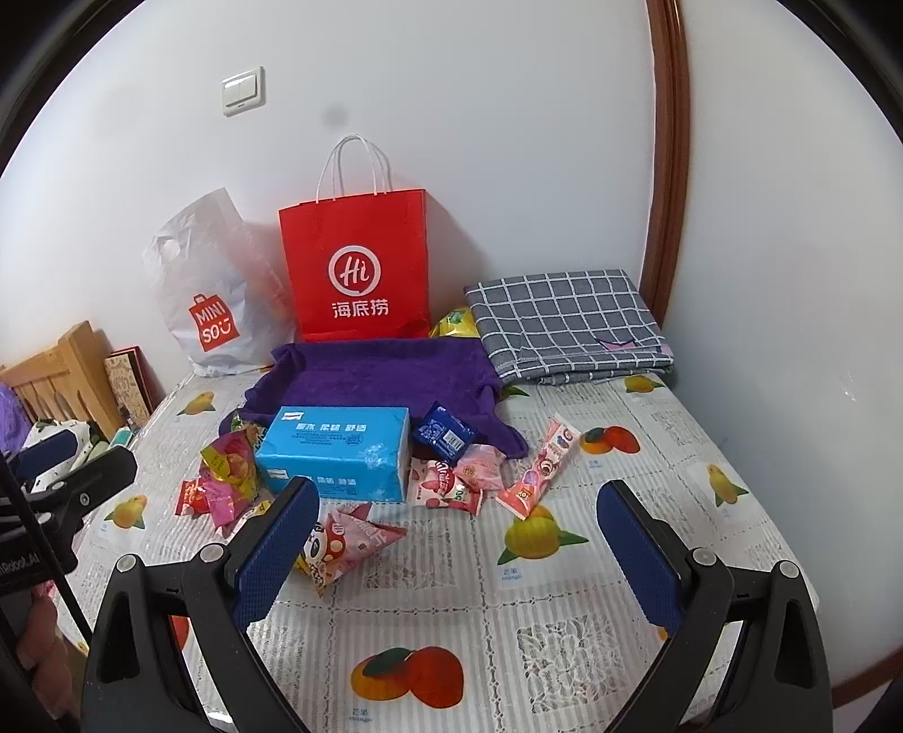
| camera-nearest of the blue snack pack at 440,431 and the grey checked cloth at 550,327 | The blue snack pack |
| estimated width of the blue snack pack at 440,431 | 6 centimetres |
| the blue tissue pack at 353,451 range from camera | 31 centimetres |
